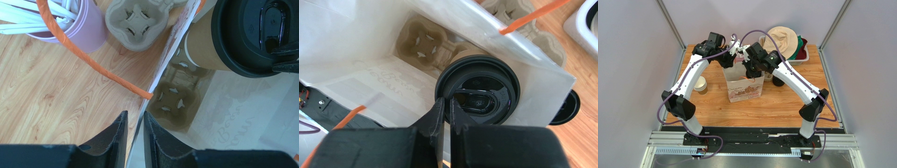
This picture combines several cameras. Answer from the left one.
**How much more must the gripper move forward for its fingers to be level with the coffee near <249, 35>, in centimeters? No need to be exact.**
Approx. 4 centimeters.

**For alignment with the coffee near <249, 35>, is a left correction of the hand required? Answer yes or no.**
No.

